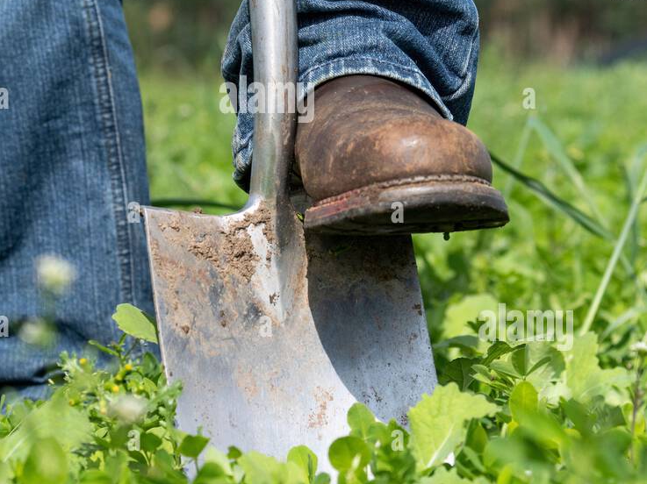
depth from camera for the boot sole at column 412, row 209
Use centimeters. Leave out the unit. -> 110.3
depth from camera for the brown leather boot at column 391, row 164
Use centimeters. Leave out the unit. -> 109.8
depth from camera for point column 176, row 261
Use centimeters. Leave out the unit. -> 119.2
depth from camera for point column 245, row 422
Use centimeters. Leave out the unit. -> 115.7
